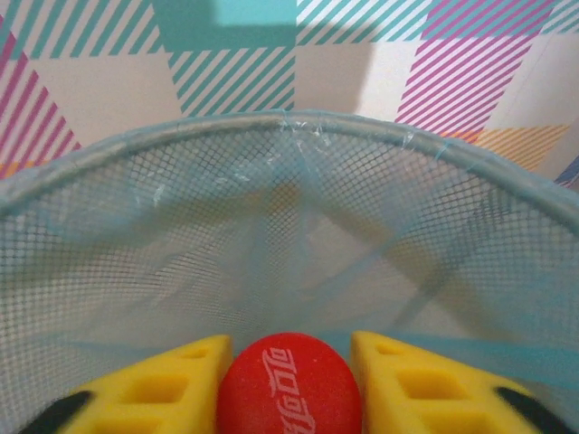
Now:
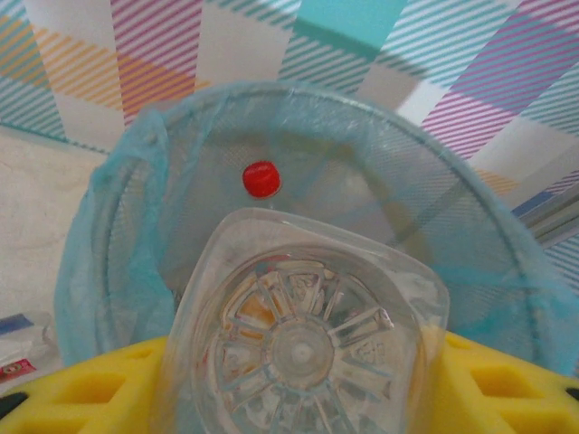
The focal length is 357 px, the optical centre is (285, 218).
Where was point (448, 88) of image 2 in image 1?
[418, 38]
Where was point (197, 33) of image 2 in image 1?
[53, 105]
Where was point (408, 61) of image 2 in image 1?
[343, 25]
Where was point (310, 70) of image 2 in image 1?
[219, 91]
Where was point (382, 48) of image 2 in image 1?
[298, 20]
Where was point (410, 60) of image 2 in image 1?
[345, 21]
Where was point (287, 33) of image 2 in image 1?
[160, 56]
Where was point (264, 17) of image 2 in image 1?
[118, 48]
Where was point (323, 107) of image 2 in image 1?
[207, 149]
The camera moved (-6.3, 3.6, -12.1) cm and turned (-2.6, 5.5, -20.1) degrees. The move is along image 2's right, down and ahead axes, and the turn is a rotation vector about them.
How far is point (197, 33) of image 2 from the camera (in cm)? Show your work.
Same point in image 1: (53, 105)
Lens distortion: small
Corrected for the turn = (53, 105) rotated by (2.6, -5.5, 20.1) degrees = (58, -7)
Parallax in x = 58 - 197 = -139 px
Pixels from centre = 58 - 285 = -227 px
Depth = (focal length * move right - pixels from centre * move ahead) / parallax = (357 * (-6.3) - (-227) * (-12.1)) / (-139) = (-2249.1 - 2746.7) / (-139) = -4995.8 / (-139) = 35.9 cm
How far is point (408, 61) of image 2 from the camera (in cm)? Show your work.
Same point in image 1: (343, 25)
Lens distortion: small
Corrected for the turn = (343, 25) rotated by (2.6, -5.5, 20.1) degrees = (375, 34)
Parallax in x = 375 - 408 = -33 px
Pixels from centre = 375 - 285 = 90 px
Depth = (focal length * move right - pixels from centre * move ahead) / parallax = (357 * (-6.3) - 90 * (-12.1)) / (-33) = (-2249.1 - (-1089)) / (-33) = -1160.1 / (-33) = 35.2 cm
